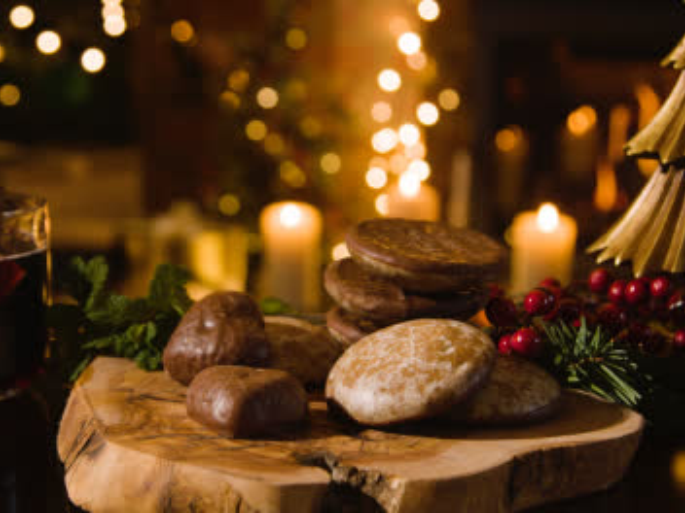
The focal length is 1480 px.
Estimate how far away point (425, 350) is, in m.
0.63
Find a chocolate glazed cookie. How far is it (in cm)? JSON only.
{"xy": [425, 253], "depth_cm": 68.5}
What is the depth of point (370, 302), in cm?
67.7
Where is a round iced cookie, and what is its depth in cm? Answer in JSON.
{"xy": [411, 372], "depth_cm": 62.6}
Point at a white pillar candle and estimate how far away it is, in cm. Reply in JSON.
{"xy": [292, 253], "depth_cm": 107.0}
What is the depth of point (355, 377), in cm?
64.0
